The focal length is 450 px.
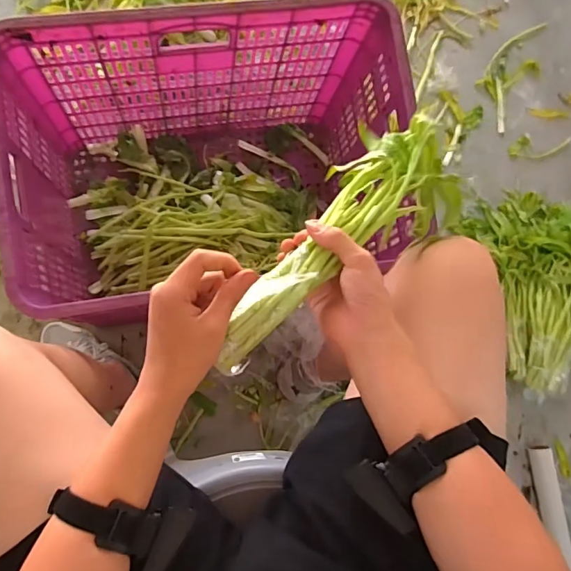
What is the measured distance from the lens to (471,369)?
0.466 m

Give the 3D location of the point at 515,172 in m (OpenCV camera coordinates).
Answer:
(0.543, -0.264, 1.167)

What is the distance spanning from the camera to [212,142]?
3.398 feet

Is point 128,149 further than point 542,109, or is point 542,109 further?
point 542,109

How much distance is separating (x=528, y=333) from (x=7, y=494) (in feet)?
3.474

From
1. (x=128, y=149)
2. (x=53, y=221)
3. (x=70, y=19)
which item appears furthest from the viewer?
(x=128, y=149)

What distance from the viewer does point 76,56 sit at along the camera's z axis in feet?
2.302

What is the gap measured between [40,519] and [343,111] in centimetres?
85.4

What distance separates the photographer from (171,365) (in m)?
0.382

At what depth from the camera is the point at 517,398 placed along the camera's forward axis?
41.26 inches

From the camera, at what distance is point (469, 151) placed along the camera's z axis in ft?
3.837

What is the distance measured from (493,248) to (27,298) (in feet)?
3.212

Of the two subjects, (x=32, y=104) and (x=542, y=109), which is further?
(x=542, y=109)

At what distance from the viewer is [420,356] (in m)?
0.451

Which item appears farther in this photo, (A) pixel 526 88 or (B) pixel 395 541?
(A) pixel 526 88

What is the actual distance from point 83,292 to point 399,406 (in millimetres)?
732

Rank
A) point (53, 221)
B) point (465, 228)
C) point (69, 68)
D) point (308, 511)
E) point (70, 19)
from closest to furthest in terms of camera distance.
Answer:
point (308, 511) < point (70, 19) < point (69, 68) < point (53, 221) < point (465, 228)

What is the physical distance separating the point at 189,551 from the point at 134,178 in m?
0.769

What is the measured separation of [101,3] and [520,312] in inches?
46.66

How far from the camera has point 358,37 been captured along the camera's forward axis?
78.9cm

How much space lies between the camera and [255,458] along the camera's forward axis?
1.881 ft

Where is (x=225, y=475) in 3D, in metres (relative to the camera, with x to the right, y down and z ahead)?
(-0.074, 0.231, 0.531)

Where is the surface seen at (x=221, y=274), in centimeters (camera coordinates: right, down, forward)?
(-5.9, -0.9, 40.3)
